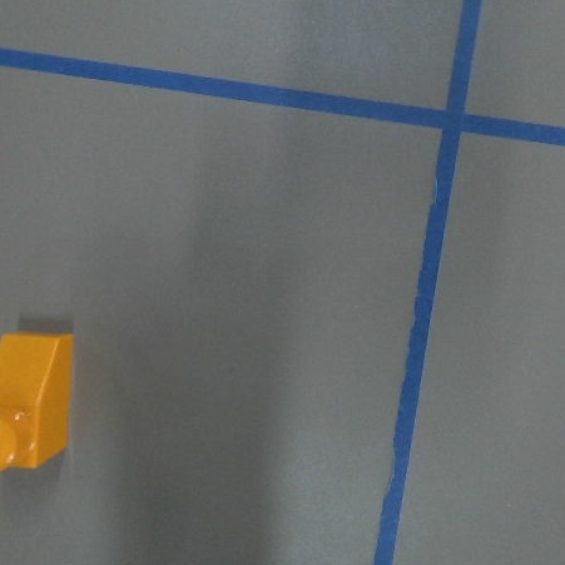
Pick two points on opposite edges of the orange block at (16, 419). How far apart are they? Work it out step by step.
Actual span ≈ 6.9 cm
Edge pixels: (13, 467), (22, 332)
Span in the image = √((22 − 13)² + (467 − 332)²) = 135 px
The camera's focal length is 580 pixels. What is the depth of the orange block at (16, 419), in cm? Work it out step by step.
Depth = focal length × actual span / span in the image = 580 × 6.9 / 135 = 29.6 cm
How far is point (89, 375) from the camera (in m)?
0.324
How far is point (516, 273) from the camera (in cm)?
31.5
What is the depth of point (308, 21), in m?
0.321
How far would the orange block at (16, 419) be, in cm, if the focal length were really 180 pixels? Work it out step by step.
Depth = focal length × actual span / span in the image = 180 × 6.9 / 135 = 9.2 cm
